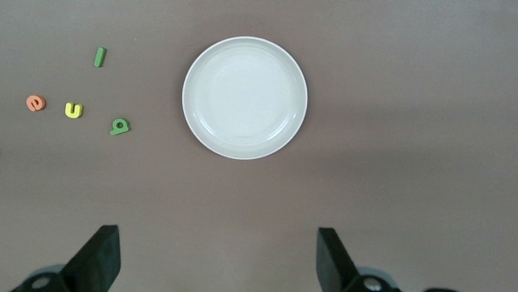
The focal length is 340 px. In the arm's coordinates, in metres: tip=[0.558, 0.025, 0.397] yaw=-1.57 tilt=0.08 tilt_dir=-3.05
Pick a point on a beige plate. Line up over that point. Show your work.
Beige plate: at (245, 97)
Where the gripper would land: (232, 101)
Gap right in the image ≈ 0.020 m
Gap up in the image ≈ 0.005 m
Image right, in the arm's axes = (cos(yaw), sin(yaw)) = (cos(-1.57), sin(-1.57)) = (0.001, -1.000)
Image up, in the arm's axes = (-sin(yaw), cos(yaw)) = (1.000, 0.001)
Move = gap right * image right + gap up * image up = 0.020 * (0.001, -1.000) + 0.005 * (1.000, 0.001) = (0.005, -0.020) m
Target = tip + move = (0.558, 0.025) + (0.005, -0.020) = (0.563, 0.005) m
Distance to move = sqrt(0.005^2 + (-0.020)^2) = 0.021 m
Lined up before moving (within 0.02 m)? 0.021 >= 0.02, so no
